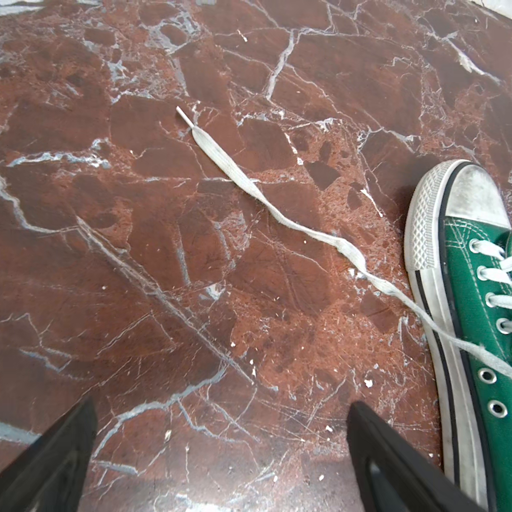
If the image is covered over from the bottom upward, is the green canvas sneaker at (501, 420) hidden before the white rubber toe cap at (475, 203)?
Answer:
Yes
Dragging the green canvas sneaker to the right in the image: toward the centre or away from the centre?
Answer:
Away from the centre
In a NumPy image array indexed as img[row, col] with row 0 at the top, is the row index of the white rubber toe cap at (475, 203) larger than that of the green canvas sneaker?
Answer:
No
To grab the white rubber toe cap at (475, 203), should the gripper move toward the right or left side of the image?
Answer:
Right
